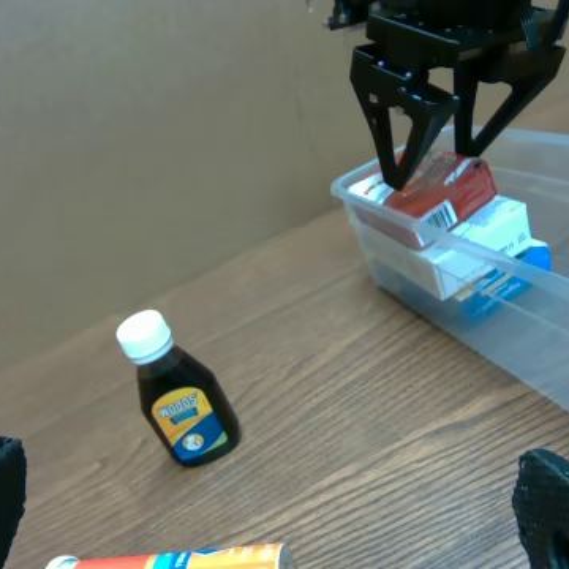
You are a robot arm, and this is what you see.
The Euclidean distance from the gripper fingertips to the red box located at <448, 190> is 28.9cm.
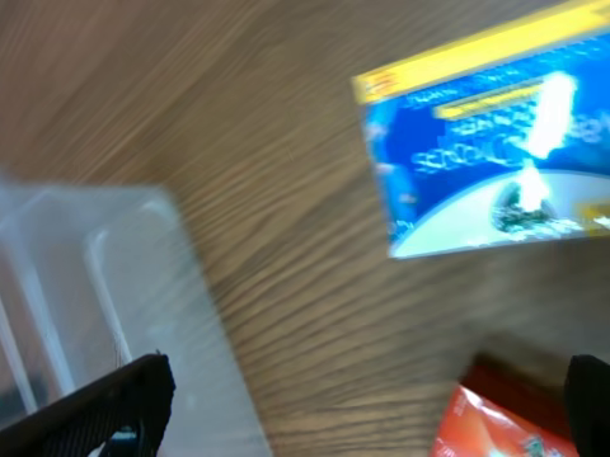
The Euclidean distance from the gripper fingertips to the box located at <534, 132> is 10.8cm.
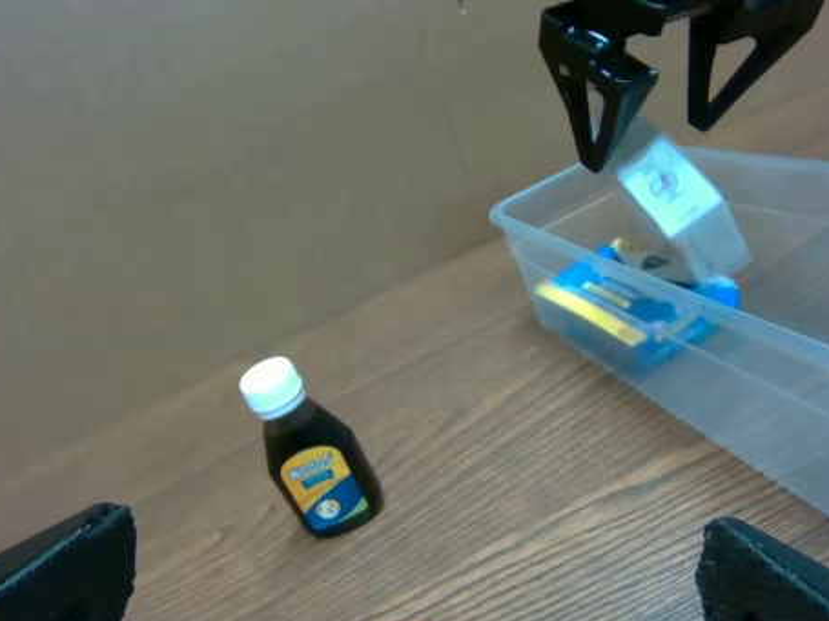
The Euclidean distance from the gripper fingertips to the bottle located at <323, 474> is 24.0cm.
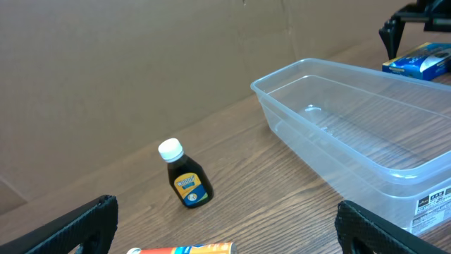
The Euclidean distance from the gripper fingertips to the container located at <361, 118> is 35.3cm.
